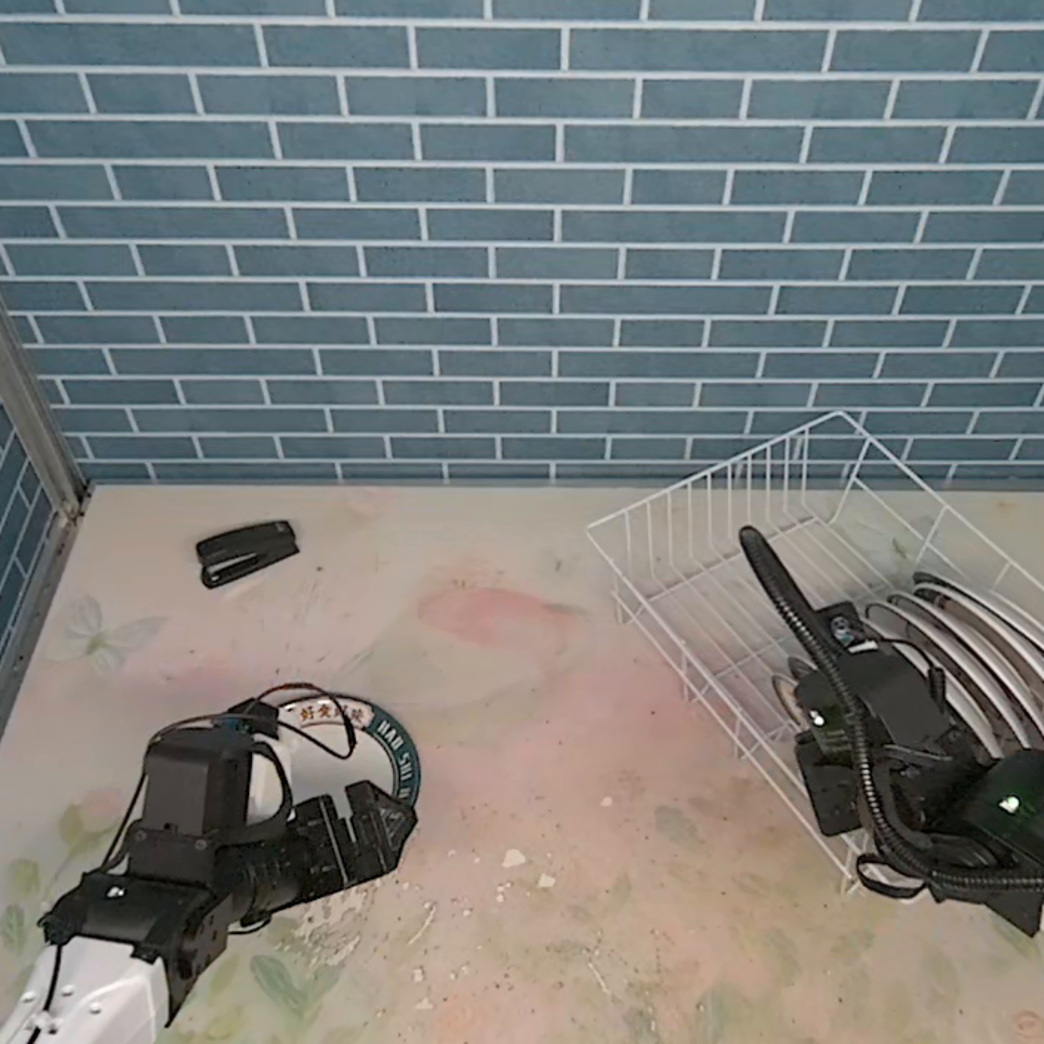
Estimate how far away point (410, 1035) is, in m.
0.855
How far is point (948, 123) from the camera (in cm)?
94.8
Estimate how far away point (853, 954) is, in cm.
89.6
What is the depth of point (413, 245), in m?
1.037
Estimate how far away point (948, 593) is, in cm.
93.3
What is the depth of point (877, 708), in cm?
58.2
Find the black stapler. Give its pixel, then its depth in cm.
(223, 556), 113.0 cm
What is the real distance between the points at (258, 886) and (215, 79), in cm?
65.8
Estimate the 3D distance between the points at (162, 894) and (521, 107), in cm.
69.2
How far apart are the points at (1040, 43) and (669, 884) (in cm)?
76.3
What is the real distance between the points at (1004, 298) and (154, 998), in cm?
97.9
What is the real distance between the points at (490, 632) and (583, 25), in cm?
56.1
